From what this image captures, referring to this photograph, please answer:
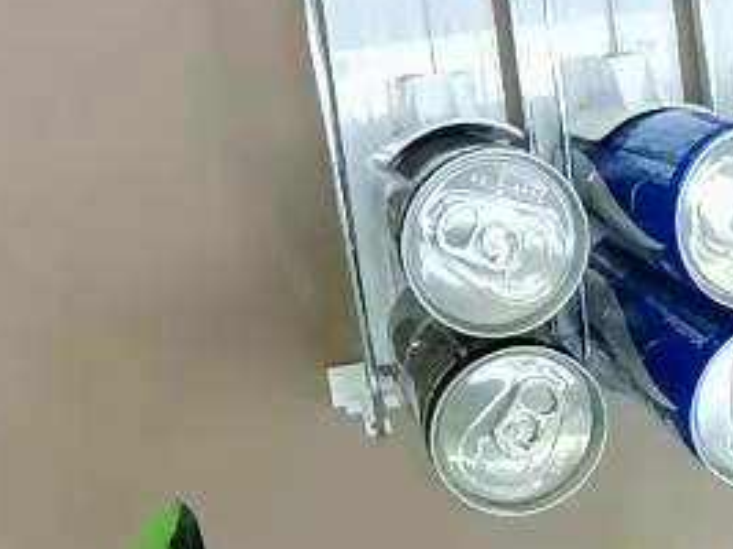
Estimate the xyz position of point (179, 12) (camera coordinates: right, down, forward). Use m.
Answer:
(-0.072, -0.100, 0.368)

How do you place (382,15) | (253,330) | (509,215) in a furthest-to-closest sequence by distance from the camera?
(253,330) → (382,15) → (509,215)

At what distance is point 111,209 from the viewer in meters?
0.382

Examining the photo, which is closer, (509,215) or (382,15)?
(509,215)

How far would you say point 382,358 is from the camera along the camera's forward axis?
39.7 cm

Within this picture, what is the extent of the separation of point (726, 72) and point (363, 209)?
0.516 ft

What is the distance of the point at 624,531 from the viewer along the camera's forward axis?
1.401 ft

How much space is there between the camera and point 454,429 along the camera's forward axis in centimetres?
27.7

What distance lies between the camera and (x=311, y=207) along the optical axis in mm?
388

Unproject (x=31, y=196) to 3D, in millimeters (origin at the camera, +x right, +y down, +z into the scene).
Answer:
(-133, -30, 379)

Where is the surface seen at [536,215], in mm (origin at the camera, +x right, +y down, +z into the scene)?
(46, -16, 266)

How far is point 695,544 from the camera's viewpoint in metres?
0.432

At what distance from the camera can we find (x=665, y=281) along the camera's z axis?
310 millimetres

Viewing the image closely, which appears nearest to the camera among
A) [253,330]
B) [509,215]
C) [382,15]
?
[509,215]

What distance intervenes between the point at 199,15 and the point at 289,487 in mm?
196

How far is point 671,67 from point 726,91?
2.6cm

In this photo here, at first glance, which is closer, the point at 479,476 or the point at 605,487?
the point at 479,476

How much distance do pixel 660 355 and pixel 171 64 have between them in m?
0.211

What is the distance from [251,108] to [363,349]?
0.104 meters

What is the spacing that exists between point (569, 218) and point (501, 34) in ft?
0.431

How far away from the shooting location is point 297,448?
1.340ft

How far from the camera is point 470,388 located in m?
0.276

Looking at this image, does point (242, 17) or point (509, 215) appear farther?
point (242, 17)
